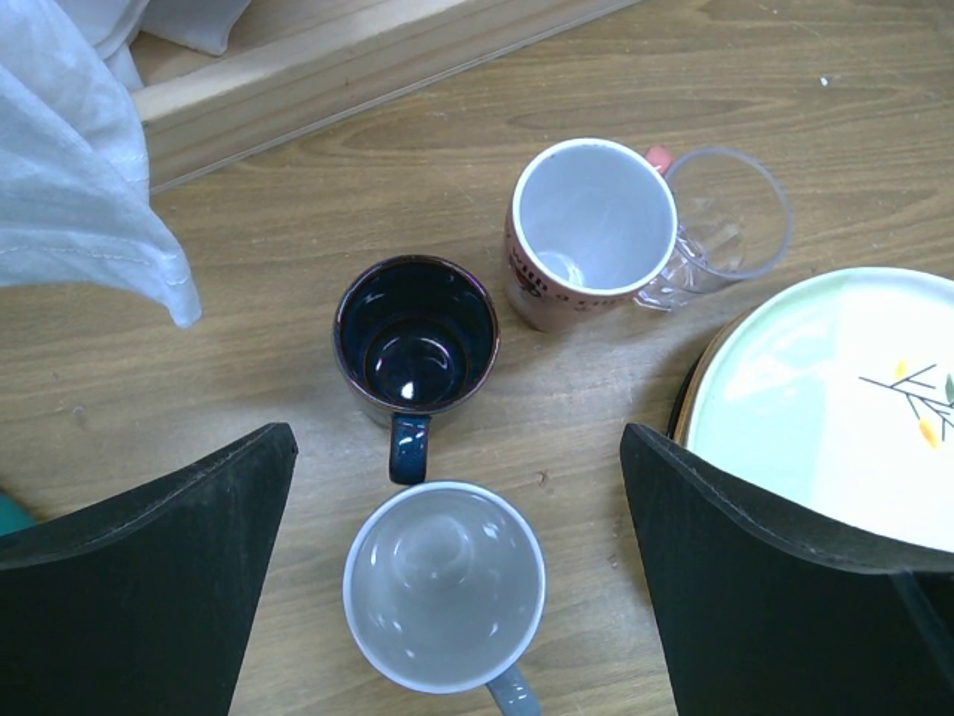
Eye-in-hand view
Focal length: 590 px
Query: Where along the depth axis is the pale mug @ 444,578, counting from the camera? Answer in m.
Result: Approximately 0.270 m
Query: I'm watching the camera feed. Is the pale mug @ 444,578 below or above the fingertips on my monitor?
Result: Below
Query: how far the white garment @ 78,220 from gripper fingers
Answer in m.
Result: Approximately 0.095 m
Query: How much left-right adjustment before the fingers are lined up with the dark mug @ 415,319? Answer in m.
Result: Left 0.025 m
